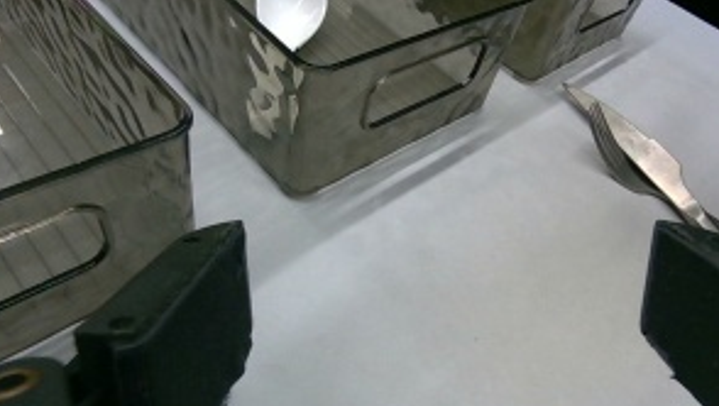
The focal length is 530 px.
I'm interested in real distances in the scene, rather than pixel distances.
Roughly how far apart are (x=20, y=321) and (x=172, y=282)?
0.134 metres

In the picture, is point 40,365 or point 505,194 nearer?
point 40,365

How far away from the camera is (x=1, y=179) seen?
0.235m

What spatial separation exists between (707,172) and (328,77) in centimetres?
27.4

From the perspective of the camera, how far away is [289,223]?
0.248 metres

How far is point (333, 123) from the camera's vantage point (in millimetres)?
230

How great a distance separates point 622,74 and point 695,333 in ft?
1.197

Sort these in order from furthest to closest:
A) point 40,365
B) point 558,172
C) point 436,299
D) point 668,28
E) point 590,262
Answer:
point 668,28, point 558,172, point 590,262, point 436,299, point 40,365

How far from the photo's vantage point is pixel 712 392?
76 mm

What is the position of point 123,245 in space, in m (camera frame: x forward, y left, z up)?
(0.186, 0.079, -0.015)

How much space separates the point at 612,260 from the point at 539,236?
4.1 cm

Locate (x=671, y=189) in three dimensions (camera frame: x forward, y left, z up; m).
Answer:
(0.305, -0.189, 0.008)

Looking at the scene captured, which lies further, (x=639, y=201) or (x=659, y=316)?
(x=639, y=201)

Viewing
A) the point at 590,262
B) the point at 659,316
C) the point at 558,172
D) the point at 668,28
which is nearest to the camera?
the point at 659,316

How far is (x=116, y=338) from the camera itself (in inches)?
2.52

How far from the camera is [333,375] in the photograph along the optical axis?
8.02 inches

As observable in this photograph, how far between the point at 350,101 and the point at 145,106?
0.078 metres

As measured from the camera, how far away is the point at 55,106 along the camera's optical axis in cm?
26.8

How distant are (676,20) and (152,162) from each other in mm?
498

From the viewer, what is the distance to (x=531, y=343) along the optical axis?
226 millimetres

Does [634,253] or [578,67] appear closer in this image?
[634,253]

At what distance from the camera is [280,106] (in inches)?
8.80

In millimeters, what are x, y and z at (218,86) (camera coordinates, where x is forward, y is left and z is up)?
(260, 66, 55)
